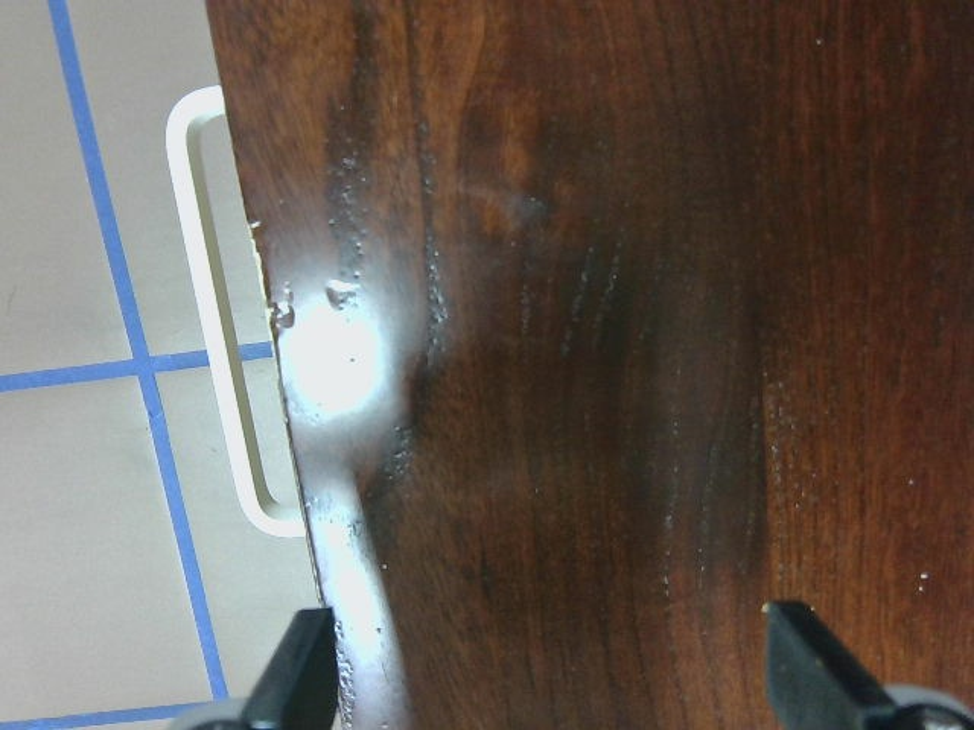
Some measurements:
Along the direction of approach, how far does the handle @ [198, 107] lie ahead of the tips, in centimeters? 9.7 cm
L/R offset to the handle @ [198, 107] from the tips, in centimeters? left: 11.4 cm
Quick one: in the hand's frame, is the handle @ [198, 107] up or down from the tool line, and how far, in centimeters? up: 13.7 cm
